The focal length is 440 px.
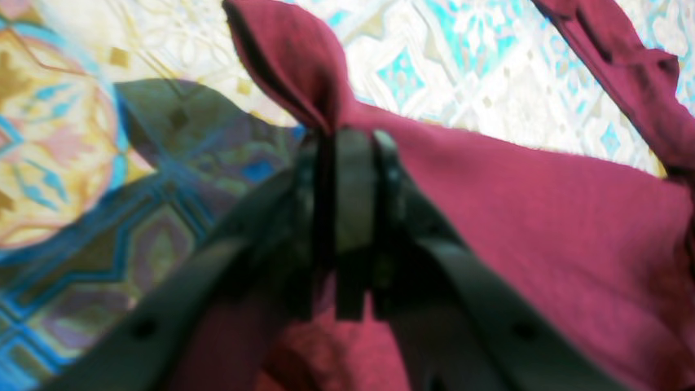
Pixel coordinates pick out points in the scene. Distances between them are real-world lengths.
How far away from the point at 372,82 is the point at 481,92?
91mm

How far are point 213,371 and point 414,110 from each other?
21.5cm

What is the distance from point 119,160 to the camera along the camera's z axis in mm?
175

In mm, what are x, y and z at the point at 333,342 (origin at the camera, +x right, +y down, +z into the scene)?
(-6, 67, 203)

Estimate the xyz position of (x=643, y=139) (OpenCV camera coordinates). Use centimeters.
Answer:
(28.4, -5.4, 42.3)

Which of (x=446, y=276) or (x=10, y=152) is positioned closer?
(x=446, y=276)

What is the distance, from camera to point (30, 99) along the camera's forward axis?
6.31 inches

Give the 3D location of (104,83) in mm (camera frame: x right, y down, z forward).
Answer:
(-96, -44, 173)

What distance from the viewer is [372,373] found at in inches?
8.33

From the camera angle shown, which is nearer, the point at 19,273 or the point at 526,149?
the point at 19,273

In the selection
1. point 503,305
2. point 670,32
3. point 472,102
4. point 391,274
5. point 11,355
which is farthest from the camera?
point 670,32

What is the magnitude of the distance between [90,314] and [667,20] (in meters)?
0.573

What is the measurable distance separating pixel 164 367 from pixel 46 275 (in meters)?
0.135

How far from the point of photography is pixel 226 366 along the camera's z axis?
0.077 metres

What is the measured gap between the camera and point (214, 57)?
19.7 cm

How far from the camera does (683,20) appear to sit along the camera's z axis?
0.483 meters

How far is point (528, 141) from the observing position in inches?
12.58

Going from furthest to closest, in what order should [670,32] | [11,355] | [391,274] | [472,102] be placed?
1. [670,32]
2. [472,102]
3. [11,355]
4. [391,274]

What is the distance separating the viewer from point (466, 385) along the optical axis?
0.069 m

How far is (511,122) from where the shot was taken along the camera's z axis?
12.28 inches

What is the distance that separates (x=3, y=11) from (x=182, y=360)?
166 mm

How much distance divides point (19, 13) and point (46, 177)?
61 millimetres
